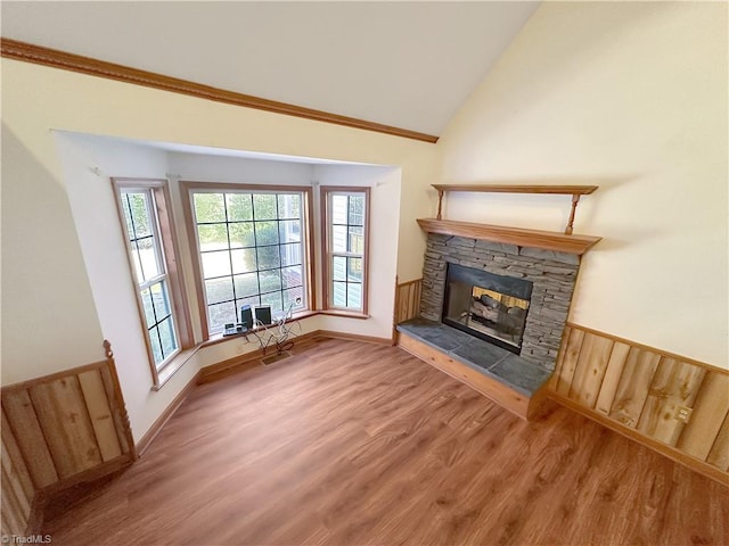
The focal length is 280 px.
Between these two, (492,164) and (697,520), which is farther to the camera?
(492,164)

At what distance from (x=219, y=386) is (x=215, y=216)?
1.69m

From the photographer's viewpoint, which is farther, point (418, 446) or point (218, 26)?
point (418, 446)

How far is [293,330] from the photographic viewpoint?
3514 mm

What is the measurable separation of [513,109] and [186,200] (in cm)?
317

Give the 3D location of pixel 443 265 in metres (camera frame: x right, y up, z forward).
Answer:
(0.97, 0.09, 3.44)

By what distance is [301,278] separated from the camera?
11.8 ft

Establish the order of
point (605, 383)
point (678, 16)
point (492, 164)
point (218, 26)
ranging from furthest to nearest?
point (492, 164), point (605, 383), point (678, 16), point (218, 26)

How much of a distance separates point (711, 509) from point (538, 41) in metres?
3.66

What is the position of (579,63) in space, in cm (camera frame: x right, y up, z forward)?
(172, 168, 226)

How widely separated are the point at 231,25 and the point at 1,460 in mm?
2596

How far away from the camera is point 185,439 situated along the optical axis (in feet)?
7.16

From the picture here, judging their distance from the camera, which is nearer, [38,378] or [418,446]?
[38,378]

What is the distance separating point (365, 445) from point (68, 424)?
193cm

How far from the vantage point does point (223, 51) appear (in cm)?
166

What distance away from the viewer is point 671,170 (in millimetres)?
1959

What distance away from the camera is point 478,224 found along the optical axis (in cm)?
293

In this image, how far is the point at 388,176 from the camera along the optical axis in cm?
314

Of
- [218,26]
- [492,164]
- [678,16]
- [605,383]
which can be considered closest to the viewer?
[218,26]

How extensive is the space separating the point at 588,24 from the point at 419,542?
3.75m

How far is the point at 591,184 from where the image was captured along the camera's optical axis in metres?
2.32

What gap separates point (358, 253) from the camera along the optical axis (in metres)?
3.53

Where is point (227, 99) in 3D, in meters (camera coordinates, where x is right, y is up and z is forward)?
(-0.92, 1.16, 1.88)
